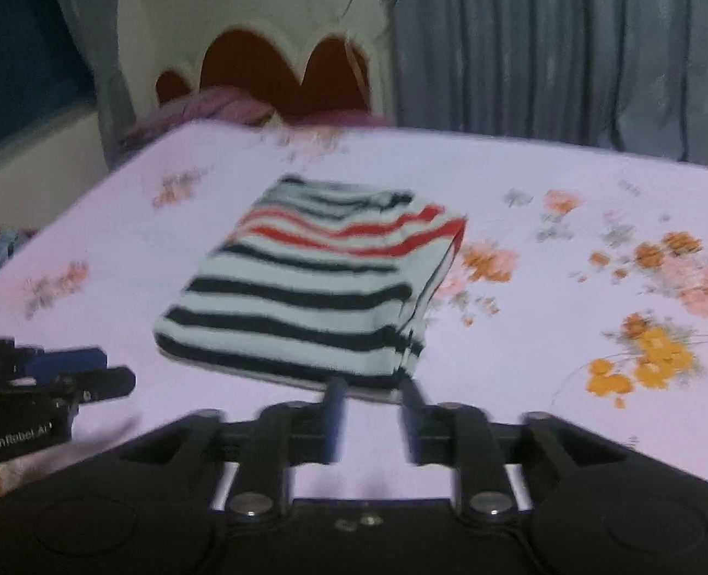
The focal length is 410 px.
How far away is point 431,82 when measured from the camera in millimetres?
1558

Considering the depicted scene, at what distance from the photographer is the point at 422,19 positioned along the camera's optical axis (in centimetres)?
140.4

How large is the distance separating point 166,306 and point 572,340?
0.415 metres

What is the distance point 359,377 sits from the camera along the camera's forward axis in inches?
10.98

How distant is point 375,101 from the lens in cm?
173.1

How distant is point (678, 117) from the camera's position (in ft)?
3.767

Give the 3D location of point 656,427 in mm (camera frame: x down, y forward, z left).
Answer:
(105, 229, -226)

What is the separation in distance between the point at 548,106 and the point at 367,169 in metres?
1.275

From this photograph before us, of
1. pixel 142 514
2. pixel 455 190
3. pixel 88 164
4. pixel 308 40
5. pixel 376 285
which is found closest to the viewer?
pixel 142 514

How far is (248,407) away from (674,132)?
1.804m

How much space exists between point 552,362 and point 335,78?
1.776 meters

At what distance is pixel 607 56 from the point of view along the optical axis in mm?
1182

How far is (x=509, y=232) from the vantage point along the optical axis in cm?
44.8

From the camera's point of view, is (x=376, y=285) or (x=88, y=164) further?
(x=88, y=164)

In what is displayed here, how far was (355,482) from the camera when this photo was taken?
0.247 metres

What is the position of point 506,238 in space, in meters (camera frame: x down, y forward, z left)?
(-0.056, 0.437, -0.172)

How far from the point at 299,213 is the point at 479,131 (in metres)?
1.433

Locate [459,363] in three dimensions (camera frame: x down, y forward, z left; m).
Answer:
(0.061, 0.314, -0.084)

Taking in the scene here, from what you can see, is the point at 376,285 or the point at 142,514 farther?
the point at 376,285

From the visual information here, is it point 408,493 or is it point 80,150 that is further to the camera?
point 80,150

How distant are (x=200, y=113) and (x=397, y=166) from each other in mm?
1252

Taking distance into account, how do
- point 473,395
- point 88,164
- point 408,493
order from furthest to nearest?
point 88,164 → point 473,395 → point 408,493

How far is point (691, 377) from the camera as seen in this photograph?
252mm
